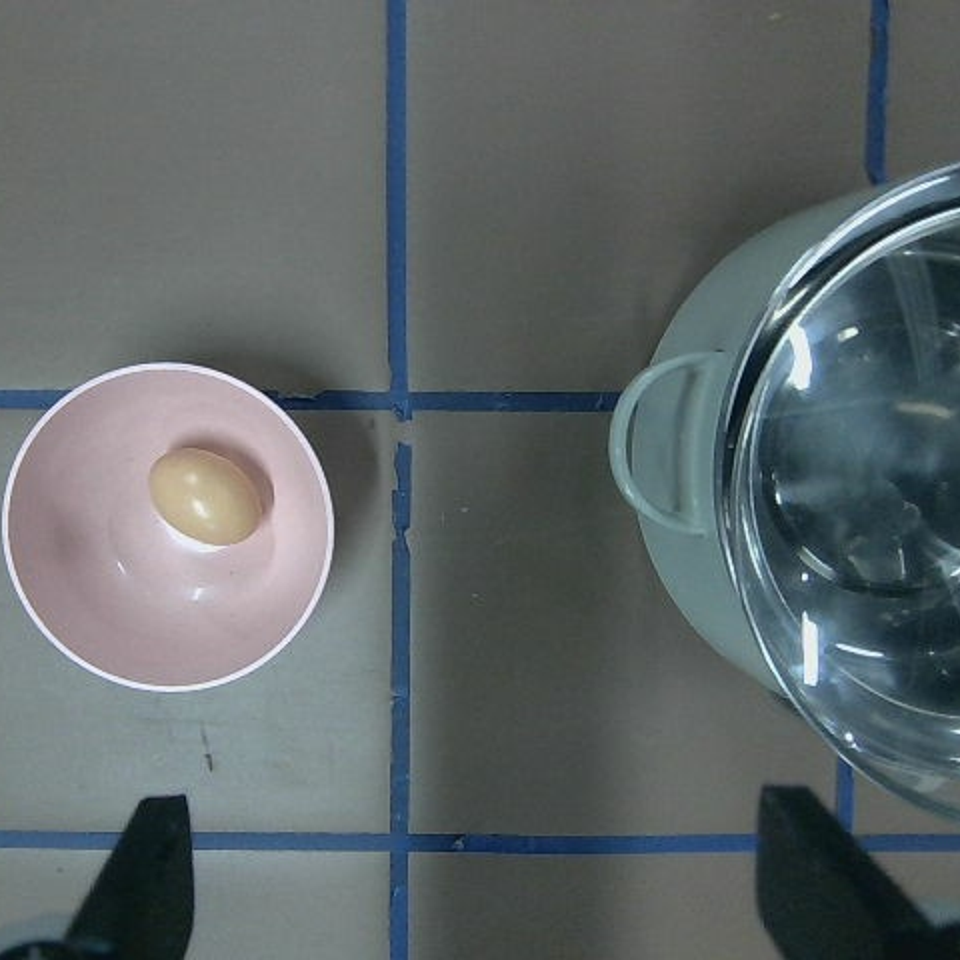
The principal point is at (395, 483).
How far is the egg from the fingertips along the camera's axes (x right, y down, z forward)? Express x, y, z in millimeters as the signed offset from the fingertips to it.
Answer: (-106, -54, 285)
